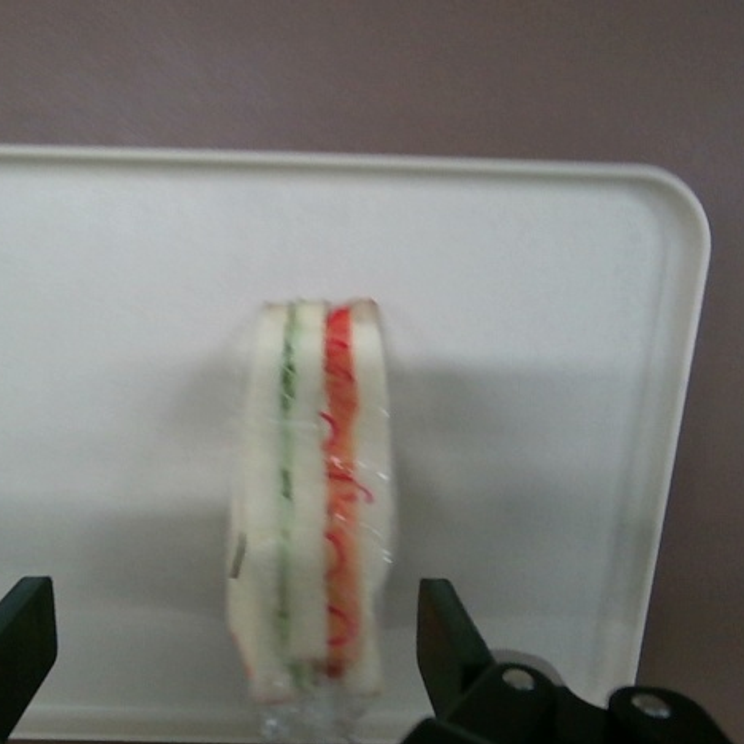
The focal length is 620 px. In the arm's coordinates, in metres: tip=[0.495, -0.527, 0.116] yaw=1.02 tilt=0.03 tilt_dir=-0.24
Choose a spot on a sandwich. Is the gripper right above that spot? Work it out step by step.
Sandwich: at (312, 509)
Where the gripper would land: (248, 523)
Offset right in the picture ≈ 0.021 m
Offset up in the picture ≈ 0.005 m
Picture right, in the arm's axes = (cos(yaw), sin(yaw)) = (cos(1.02), sin(1.02)) = (0.523, 0.852)
Picture up, in the arm's axes = (-sin(yaw), cos(yaw)) = (-0.852, 0.523)
Move = offset right · picture right + offset up · picture up = 0.021 · (0.523, 0.852) + 0.005 · (-0.852, 0.523) = (0.007, 0.021) m
New position = tip + move = (0.495, -0.527) + (0.007, 0.021) = (0.502, -0.506) m
Length of the move = √(0.007² + 0.021²) = 0.022 m
Lined up (within 0.02 m)? 0.022 ≥ 0.02, so no
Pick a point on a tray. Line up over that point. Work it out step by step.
Tray: at (15, 366)
Where the gripper would land: (248, 523)
Offset right in the picture ≈ -0.102 m
Offset up in the picture ≈ 0.043 m
Picture right, in the arm's axes = (cos(yaw), sin(yaw)) = (cos(1.02), sin(1.02)) = (0.523, 0.852)
Picture up, in the arm's axes = (-sin(yaw), cos(yaw)) = (-0.852, 0.523)
Move = offset right · picture right + offset up · picture up = -0.102 · (0.523, 0.852) + 0.043 · (-0.852, 0.523) = (-0.090, -0.064) m
New position = tip + move = (0.495, -0.527) + (-0.090, -0.064) = (0.405, -0.591) m
Length of the move = √((-0.090)² + (-0.064)²) = 0.110 m
Lined up already (within 0.02 m)? 0.110 ≥ 0.02, so no
